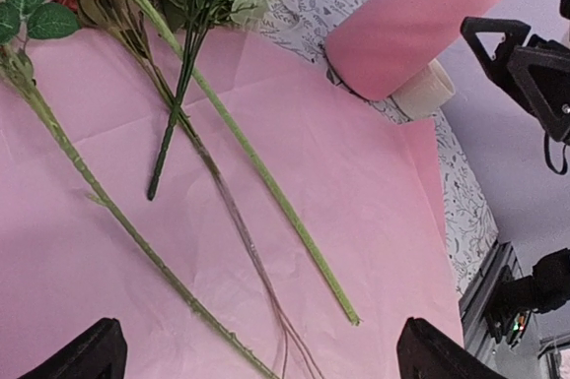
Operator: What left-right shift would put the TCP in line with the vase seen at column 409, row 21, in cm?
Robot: 17.4 right
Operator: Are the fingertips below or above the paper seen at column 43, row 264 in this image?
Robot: below
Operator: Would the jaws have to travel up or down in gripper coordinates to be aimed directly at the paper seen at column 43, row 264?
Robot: down
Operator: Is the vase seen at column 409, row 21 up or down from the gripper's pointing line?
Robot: up
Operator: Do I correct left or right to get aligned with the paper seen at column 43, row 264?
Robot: left
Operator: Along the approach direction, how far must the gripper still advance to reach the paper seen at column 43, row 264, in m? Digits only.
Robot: 0.055
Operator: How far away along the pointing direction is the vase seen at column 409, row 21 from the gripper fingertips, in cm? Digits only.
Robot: 32.5
